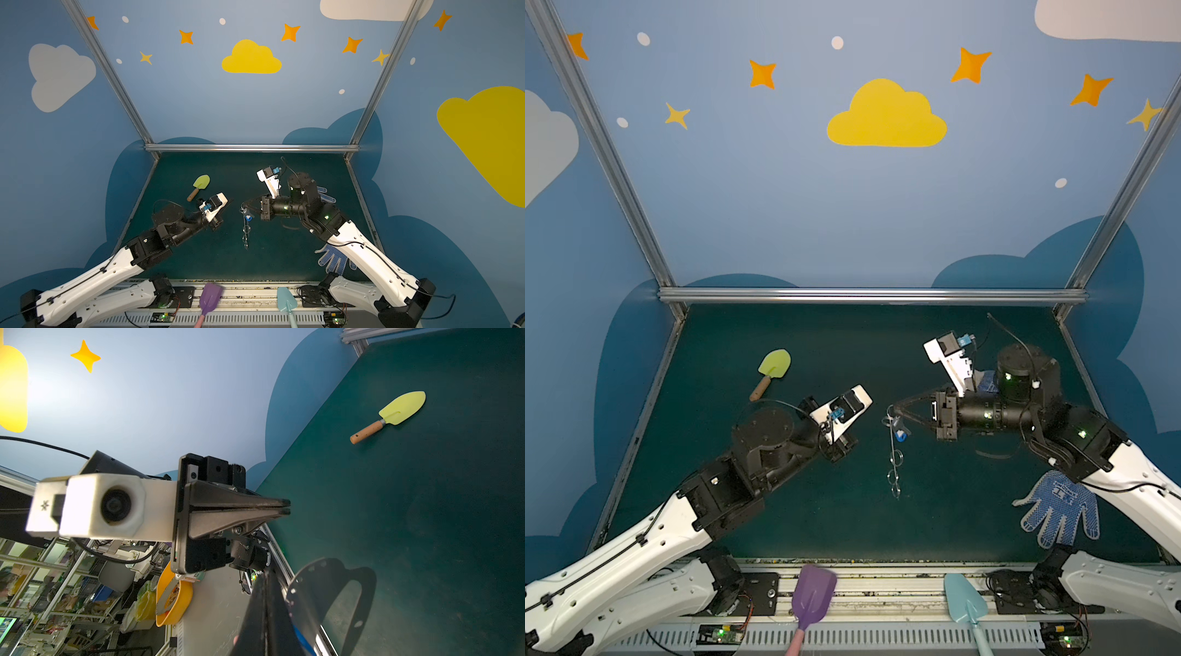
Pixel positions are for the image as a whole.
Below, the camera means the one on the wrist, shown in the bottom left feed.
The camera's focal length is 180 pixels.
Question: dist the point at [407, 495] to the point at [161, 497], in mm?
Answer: Just about 438 mm.

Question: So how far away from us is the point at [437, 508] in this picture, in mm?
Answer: Roughly 333 mm.

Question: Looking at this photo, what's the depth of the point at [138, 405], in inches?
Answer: Its depth is about 21.6 in.

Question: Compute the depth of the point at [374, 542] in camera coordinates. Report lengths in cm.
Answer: 37.7 cm or so.

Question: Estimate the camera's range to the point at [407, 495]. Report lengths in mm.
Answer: It's 375 mm away.

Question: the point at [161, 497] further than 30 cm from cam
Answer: No.

